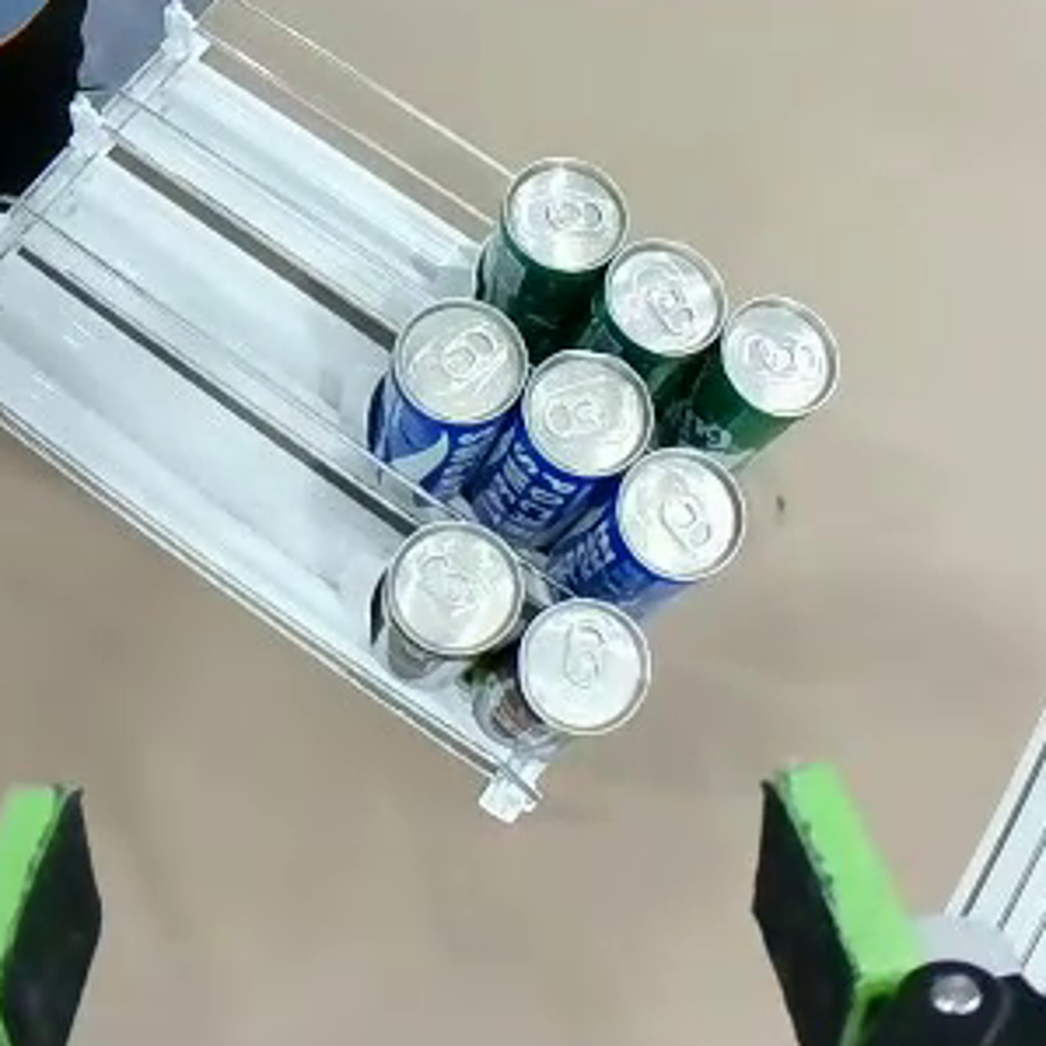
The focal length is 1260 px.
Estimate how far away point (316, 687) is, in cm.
57.4
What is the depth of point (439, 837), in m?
0.56
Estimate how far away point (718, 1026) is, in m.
0.54
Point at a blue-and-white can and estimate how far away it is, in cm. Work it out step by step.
Pixel: (449, 390)
Opposite edges: (392, 366), (504, 422)
Span in pixels = √((504 − 392)² + (422 − 366)²) = 125 px
True span ≈ 4.8 cm
Depth = focal length × true span / span in pixels = 1260 × 4.8 / 125 = 48.4 cm
